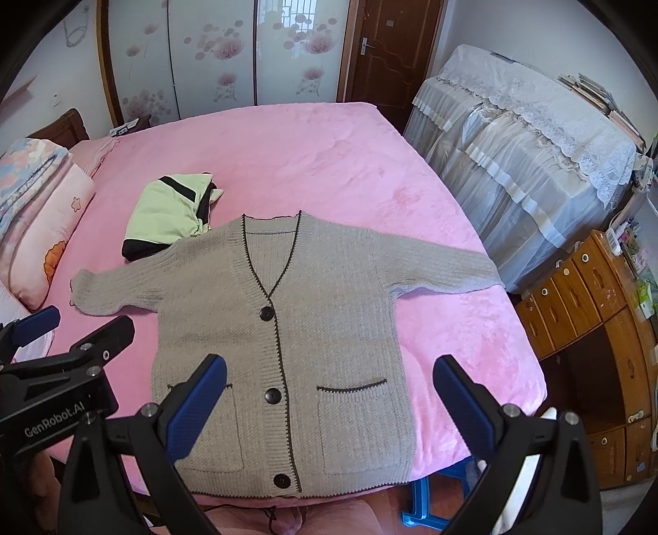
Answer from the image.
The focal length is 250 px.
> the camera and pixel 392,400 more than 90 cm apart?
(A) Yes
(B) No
B
